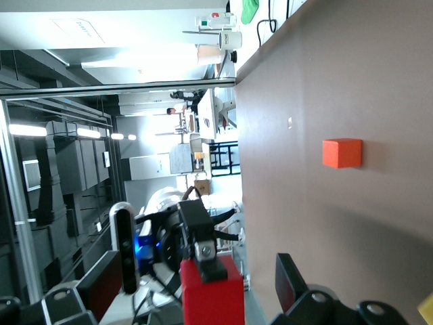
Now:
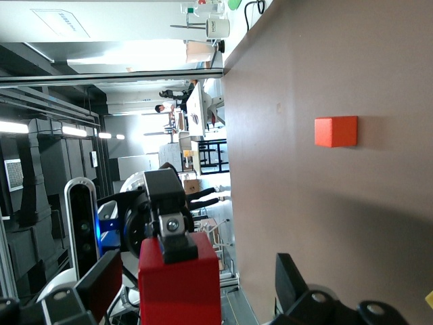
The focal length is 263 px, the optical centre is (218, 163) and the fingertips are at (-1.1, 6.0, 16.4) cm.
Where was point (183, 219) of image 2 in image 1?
[214, 245]
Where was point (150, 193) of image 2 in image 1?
[187, 223]
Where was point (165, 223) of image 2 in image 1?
[200, 250]
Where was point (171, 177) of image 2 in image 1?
[202, 208]
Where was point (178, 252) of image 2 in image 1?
[212, 274]
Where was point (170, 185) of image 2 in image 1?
[202, 217]
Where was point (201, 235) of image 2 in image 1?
[227, 259]
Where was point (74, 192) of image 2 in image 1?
[119, 216]
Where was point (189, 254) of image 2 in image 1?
[221, 276]
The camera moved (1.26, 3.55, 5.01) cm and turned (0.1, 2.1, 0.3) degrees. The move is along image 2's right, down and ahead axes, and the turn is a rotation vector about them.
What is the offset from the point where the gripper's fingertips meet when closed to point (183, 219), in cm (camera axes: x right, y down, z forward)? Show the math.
Same point in image 1: (214, 245)
Lens distortion: small
Without the rotation = (214, 245) rotated by (-0.1, -2.1, -0.3) degrees = (205, 246)
Shift in y = 246 − 219 = 27 px
Pixels from centre = 246 − 163 = 83 px
Depth = (focal length × move down − pixels from centre × move ahead) / shift = (263 × 3.55 − 83 × 5.01) / 27 = (933.65 − 415.83) / 27 = 517.82 / 27 = 19.2 cm
Right of the camera = (x − centre x) × depth / focal length = (183 − 218) × 19.2 / 263 = -2.6 cm
Down from the camera = (y − centre y) × depth / focal length = (219 − 163) × 19.2 / 263 = 4.1 cm
From the fingertips = (right, down, depth) − fingertips = (-2.6, 4.1, 19.2) − (-1.1, 6.0, 16.4) = (-1.5, -1.9, 2.8) cm
If I closed now, would that point be between the fingertips? no
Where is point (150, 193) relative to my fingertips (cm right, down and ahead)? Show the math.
Same point in image 1: (187, 223)
Lens distortion: small
Without the rotation = (187, 223) rotated by (-0.1, -2.1, -0.3) degrees = (177, 224)
Shift in y = 224 − 193 = 31 px
Pixels from centre = 224 − 163 = 61 px
Depth = (focal length × move down − pixels from centre × move ahead) / shift = (263 × 3.55 − 61 × 5.01) / 31 = (933.65 − 305.61) / 31 = 628.04 / 31 = 20.3 cm
Right of the camera = (x − centre x) × depth / focal length = (150 − 218) × 20.3 / 263 = -5.2 cm
Down from the camera = (y − centre y) × depth / focal length = (193 − 163) × 20.3 / 263 = 2.3 cm
From the fingertips = (right, down, depth) − fingertips = (-5.2, 2.3, 20.3) − (-1.1, 6.0, 16.4) = (-4.1, -3.7, 3.9) cm
If I closed now, would that point be between the fingertips? no
